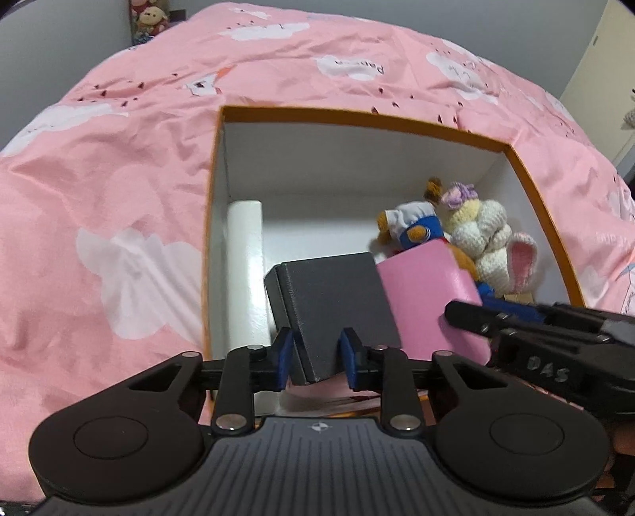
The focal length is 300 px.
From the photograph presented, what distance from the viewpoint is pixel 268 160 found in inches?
9.85

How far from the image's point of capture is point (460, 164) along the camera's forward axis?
282 millimetres

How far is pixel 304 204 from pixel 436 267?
14.3 cm

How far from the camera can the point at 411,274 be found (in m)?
0.21

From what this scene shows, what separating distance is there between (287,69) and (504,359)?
0.54 meters

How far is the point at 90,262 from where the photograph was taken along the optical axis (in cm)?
18.5

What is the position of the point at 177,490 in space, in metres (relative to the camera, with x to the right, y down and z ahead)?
(-0.026, 0.042, 0.038)

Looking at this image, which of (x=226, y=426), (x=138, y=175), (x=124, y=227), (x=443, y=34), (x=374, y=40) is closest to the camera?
(x=226, y=426)

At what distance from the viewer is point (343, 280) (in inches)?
7.55

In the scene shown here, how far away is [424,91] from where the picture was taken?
468 mm

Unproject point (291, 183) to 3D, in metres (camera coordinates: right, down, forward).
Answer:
(-0.027, -0.079, 0.280)

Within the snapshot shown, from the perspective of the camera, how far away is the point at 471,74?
2.036ft

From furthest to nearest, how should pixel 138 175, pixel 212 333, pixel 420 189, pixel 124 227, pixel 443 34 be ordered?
1. pixel 443 34
2. pixel 420 189
3. pixel 138 175
4. pixel 124 227
5. pixel 212 333

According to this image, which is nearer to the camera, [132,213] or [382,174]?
[132,213]

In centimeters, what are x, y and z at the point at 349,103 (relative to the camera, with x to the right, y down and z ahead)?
(4.2, -21.7, 35.4)

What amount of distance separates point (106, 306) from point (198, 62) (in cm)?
49.5

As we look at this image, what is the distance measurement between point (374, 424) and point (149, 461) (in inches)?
1.99

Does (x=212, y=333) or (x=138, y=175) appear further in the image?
(x=138, y=175)

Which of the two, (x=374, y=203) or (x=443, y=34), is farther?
(x=443, y=34)

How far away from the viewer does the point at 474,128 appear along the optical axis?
0.38 m

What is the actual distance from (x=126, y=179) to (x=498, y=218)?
0.37m

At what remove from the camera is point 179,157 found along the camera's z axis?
0.943ft

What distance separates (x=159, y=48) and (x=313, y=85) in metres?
0.41
